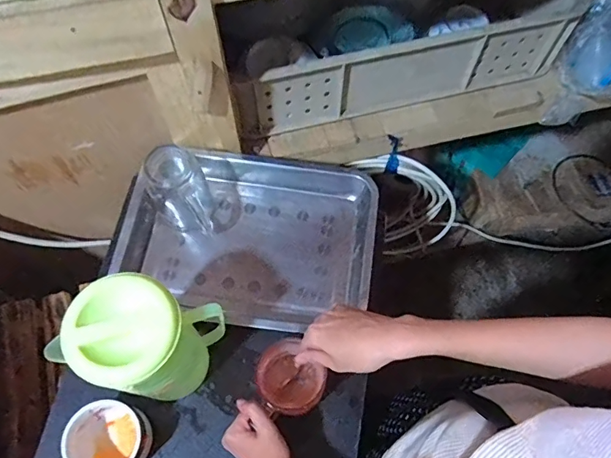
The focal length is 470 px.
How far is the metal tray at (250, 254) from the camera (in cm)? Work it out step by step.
Edges: (115, 226), (373, 258)
Actual size ≈ 37.7 cm
Apparent size = √((373 − 115)² + (258 − 226)²) = 260 px
Distance = focal length × actual size ÷ apparent size = 470 × 37.7 ÷ 260 = 68.2 cm
